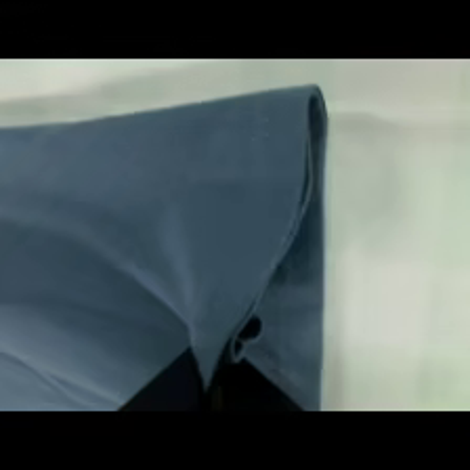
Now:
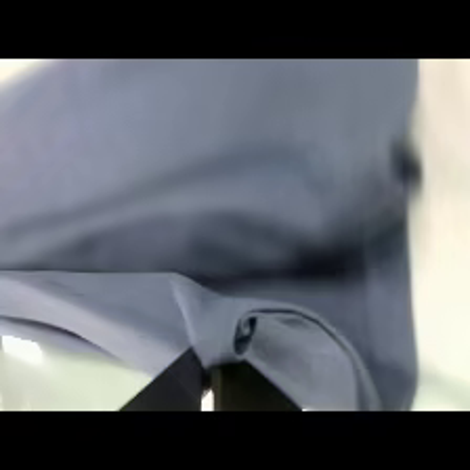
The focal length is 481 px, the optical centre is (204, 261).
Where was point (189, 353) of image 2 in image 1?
on the gripper
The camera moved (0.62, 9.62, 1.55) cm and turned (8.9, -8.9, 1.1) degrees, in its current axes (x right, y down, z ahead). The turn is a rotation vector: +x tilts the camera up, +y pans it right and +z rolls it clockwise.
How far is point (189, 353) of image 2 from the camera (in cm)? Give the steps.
Same point in image 1: it moves with the camera, so can't triangulate
Estimated depth ≈ 17.6 cm
